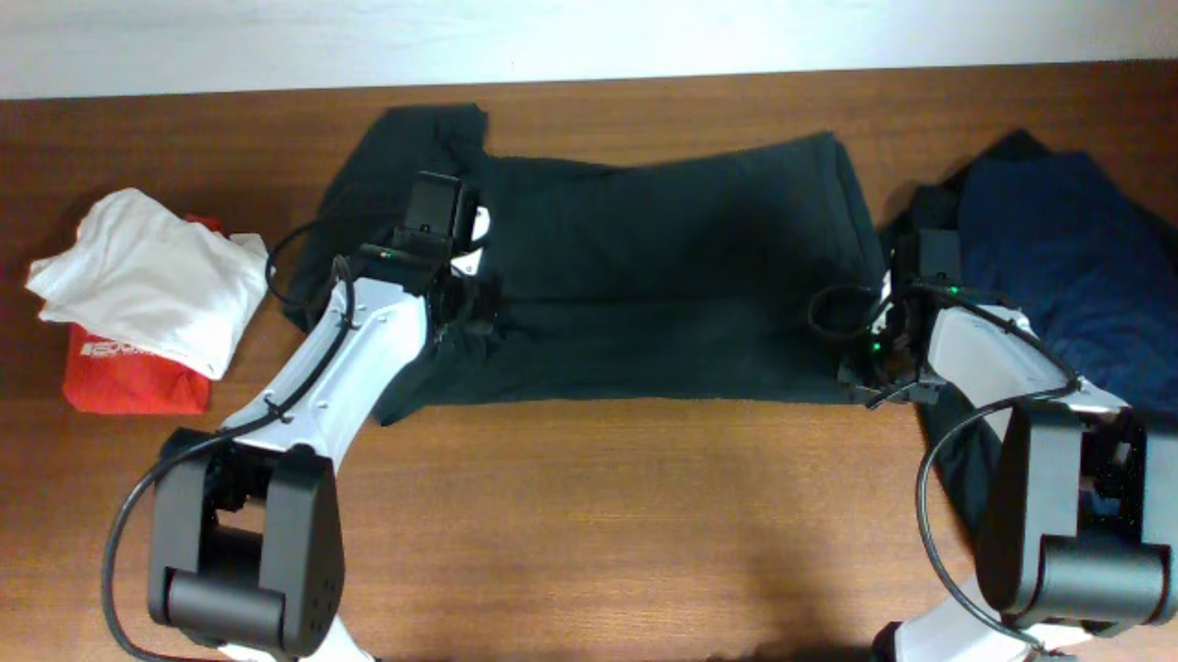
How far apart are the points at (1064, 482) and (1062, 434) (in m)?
0.027
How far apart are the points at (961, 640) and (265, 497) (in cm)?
47.5
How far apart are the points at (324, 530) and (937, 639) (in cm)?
45.3
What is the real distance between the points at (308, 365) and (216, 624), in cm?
15.7
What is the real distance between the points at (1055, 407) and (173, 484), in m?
0.498
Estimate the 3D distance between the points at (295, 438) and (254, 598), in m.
0.090
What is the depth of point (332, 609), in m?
0.504
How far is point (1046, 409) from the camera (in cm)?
48.3
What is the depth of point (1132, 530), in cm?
48.0
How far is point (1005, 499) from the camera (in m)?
0.496
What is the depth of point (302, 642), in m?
0.466
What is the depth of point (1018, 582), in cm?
47.3
